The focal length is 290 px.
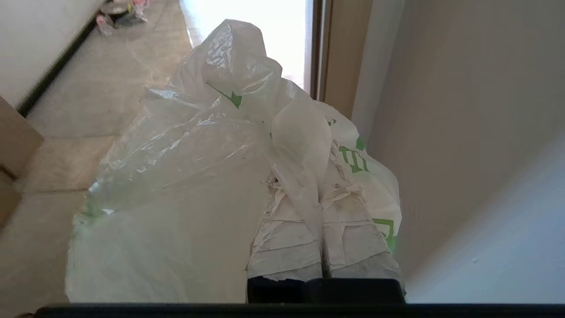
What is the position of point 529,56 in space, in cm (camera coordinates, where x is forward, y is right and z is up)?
(27.3, 24.1, 10.1)

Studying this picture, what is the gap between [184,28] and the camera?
1.614 metres

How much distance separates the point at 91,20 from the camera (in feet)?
5.394

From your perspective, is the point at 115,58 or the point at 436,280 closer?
the point at 436,280

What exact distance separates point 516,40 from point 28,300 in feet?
3.567

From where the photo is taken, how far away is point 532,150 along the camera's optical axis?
0.278 meters

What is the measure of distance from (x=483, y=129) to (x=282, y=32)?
1.376m

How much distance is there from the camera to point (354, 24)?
1.756ft

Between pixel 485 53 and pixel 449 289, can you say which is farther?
pixel 449 289

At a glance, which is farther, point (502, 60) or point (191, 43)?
point (191, 43)

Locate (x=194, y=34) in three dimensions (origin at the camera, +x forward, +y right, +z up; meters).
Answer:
(1.551, -0.479, 0.687)

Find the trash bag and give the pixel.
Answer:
(198, 176)

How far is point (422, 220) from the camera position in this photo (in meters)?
0.519

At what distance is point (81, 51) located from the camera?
4.915 ft

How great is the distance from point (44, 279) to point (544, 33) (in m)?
1.086

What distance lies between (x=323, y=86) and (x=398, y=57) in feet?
0.549

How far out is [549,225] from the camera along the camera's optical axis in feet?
0.879

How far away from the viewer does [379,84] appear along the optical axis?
655 mm
